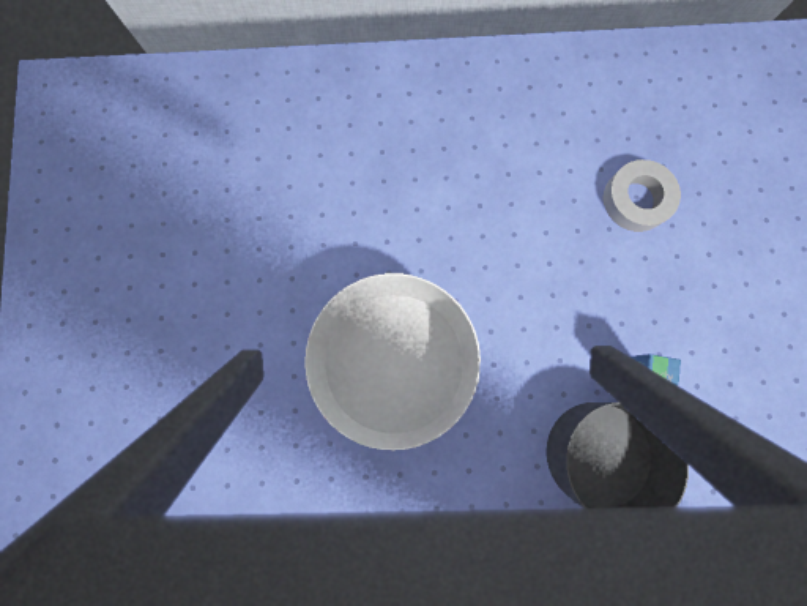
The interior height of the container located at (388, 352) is 5.8cm.
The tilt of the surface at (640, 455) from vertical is 90 degrees.
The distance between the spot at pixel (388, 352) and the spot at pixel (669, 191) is 28.7cm.
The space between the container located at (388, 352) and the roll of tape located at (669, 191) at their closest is 17.4cm.
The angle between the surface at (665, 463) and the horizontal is 88 degrees.
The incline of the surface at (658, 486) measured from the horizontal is 88 degrees.
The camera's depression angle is 81 degrees.
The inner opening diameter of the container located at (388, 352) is 13.0cm.
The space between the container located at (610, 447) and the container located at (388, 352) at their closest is 7.9cm.
